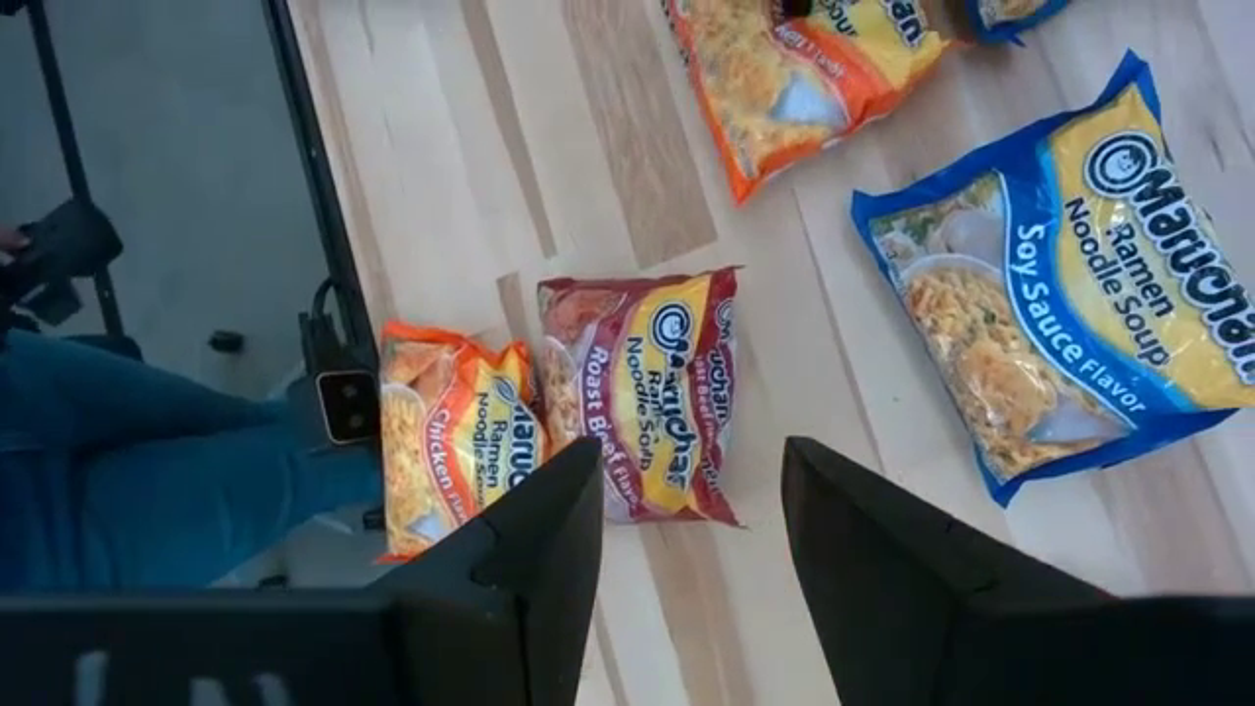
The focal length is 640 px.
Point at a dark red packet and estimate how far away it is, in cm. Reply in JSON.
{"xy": [657, 393], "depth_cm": 29.7}
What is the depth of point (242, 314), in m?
1.562
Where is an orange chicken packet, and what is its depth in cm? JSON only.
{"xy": [455, 436], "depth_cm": 34.6}
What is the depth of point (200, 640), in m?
0.035
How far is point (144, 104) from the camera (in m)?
1.684
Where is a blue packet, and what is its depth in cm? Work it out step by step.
Location: (1069, 275)
Edge pixels: (998, 139), (1153, 448)
Apparent size = √((1153 - 998)² + (448 - 139)²) = 346 px
Physical size ≈ 13.3 cm
Distance from the camera = focal length × physical size / apparent size = 640 × 13.3 / 346 = 24.6 cm
